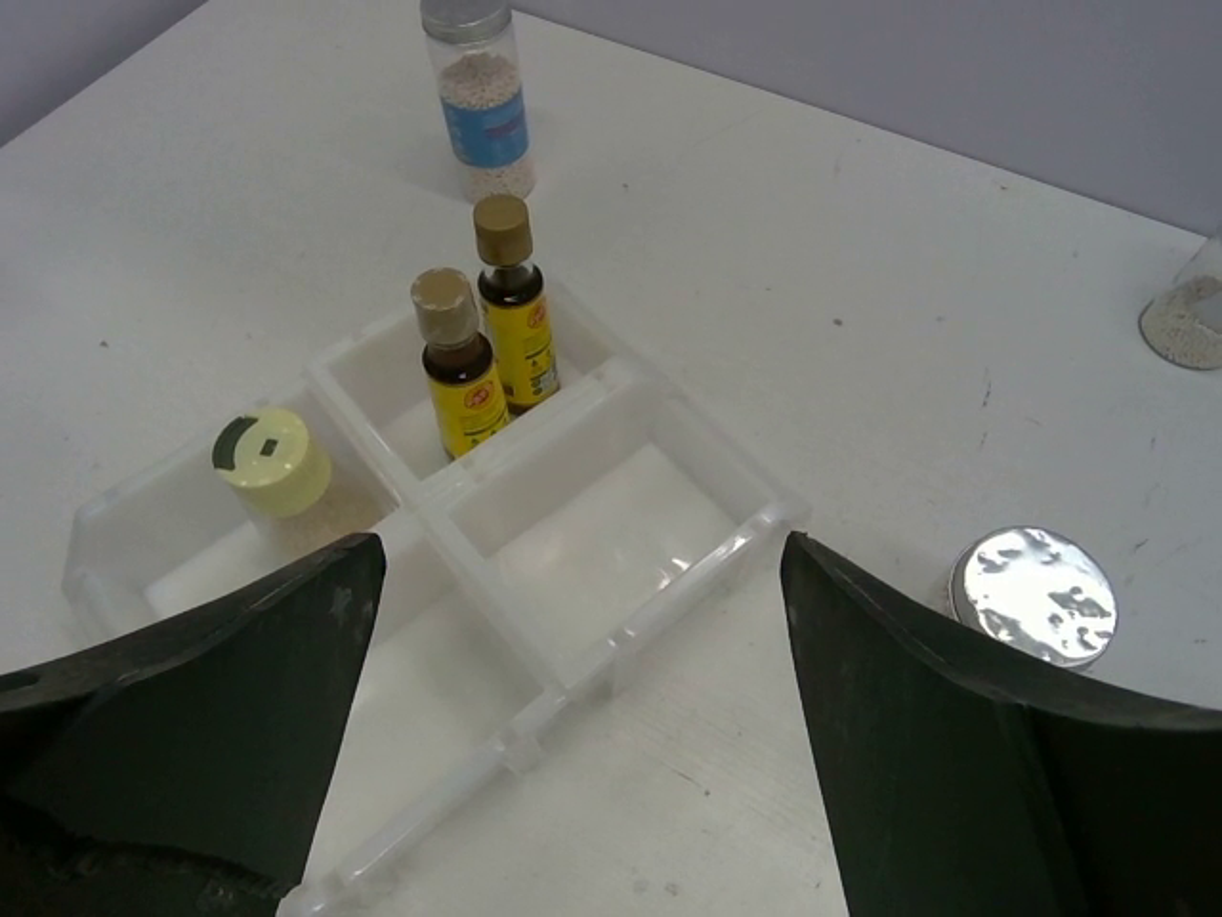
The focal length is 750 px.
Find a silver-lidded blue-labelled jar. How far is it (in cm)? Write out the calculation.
Pixel: (472, 48)
Edge pixels: (441, 104), (522, 91)
Span in pixels = √((522 - 441)² + (104 - 91)²) = 82 px
True span ≈ 5.8 cm
Distance = focal length × true span / span in pixels = 750 × 5.8 / 82 = 53.0 cm
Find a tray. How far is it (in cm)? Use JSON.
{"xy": [545, 553], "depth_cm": 44.9}
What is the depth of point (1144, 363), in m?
0.511
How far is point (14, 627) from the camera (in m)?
0.435
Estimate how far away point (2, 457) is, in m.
0.492
